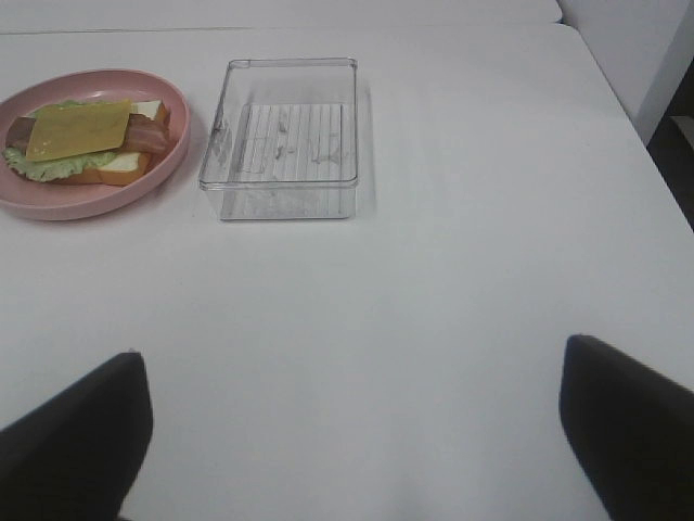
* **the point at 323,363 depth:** 38.5 cm
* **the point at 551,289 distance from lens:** 42.2 cm
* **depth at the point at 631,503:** 9.6 cm
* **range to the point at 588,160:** 51.8 cm
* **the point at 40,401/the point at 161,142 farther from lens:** the point at 161,142
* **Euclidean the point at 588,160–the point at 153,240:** 40.5 cm
